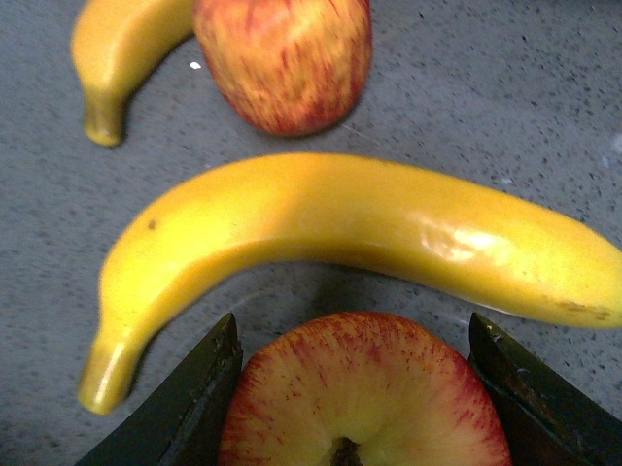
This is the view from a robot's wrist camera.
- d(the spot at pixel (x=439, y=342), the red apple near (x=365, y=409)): 0.9 inches.
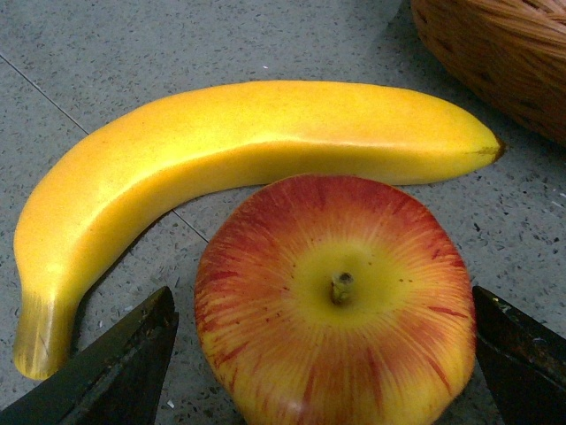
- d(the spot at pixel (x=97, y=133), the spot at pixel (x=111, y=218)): 1.3 inches.
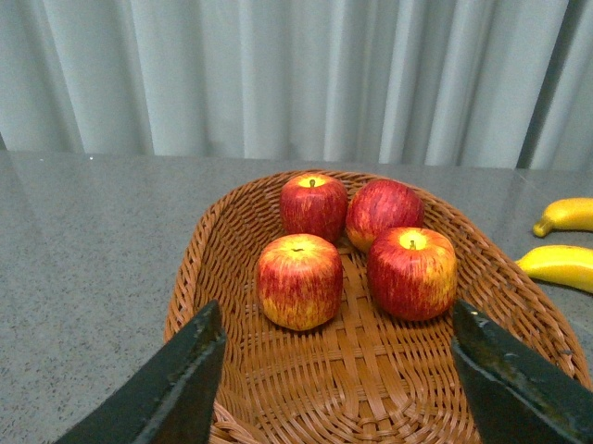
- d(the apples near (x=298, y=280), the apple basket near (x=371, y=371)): 3.2 inches.
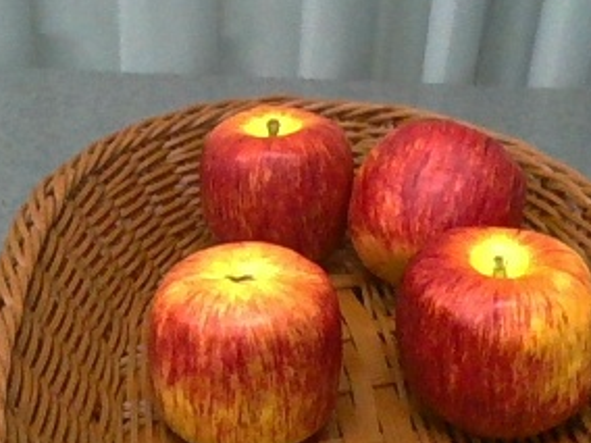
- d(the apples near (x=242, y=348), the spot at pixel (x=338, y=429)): 2.7 inches.
